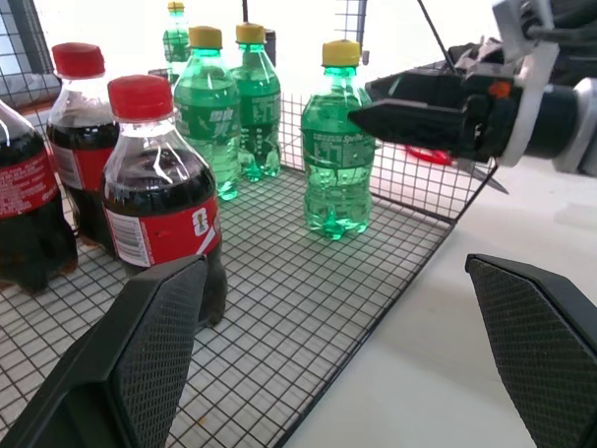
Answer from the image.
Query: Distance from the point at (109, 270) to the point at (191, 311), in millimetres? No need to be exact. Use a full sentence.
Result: From the point at (191, 311) to the point at (109, 270) it is 253 mm.
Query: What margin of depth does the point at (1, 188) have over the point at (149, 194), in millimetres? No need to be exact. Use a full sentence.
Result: In this image, the point at (1, 188) is behind the point at (149, 194) by roughly 35 mm.
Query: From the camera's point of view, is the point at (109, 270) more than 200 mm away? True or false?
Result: true
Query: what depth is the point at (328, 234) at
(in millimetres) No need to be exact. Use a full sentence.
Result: The point at (328, 234) appears at a camera distance of 348 mm.
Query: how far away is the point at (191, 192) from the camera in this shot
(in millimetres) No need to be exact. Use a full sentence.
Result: The distance between the lens and the point at (191, 192) is 207 mm.
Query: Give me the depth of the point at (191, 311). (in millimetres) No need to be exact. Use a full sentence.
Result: From where the picture was taken, the point at (191, 311) is about 91 mm away.
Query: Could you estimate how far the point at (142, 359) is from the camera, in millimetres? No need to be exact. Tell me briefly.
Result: The camera depth at the point at (142, 359) is 65 mm.
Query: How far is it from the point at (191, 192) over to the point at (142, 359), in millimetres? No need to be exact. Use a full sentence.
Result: The vector from the point at (191, 192) to the point at (142, 359) has a length of 151 mm.
